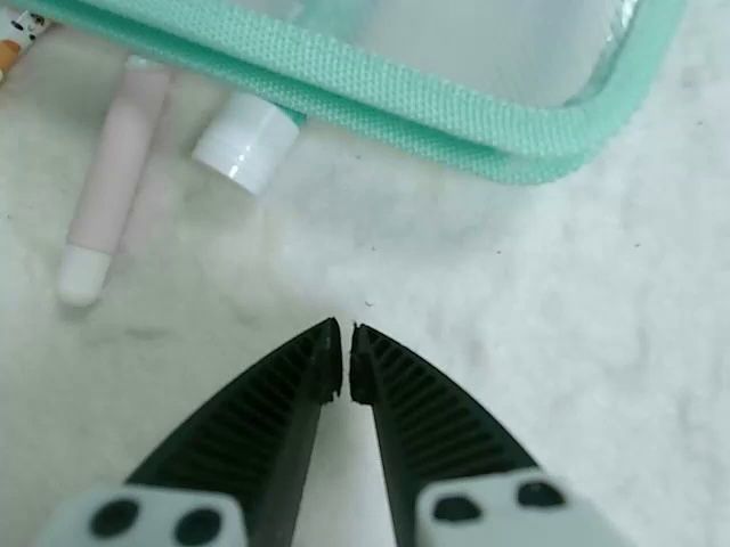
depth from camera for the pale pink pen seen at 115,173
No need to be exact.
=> Looks like 0.15 m.
